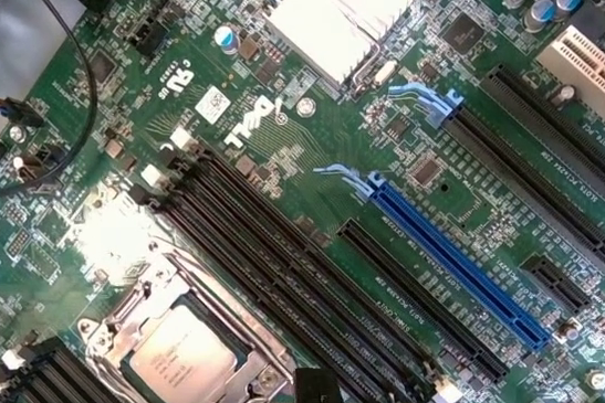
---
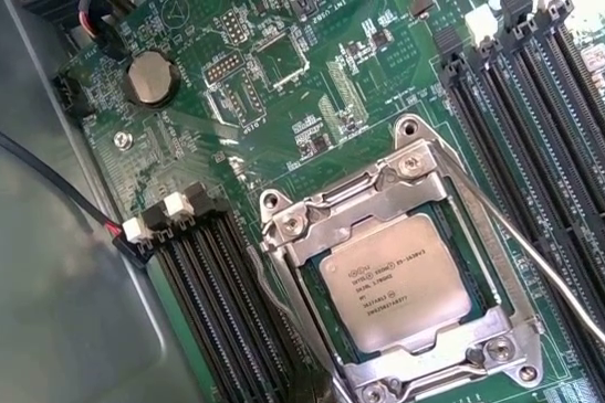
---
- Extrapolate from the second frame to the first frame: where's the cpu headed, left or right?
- Left
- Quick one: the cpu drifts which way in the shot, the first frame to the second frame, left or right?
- Right
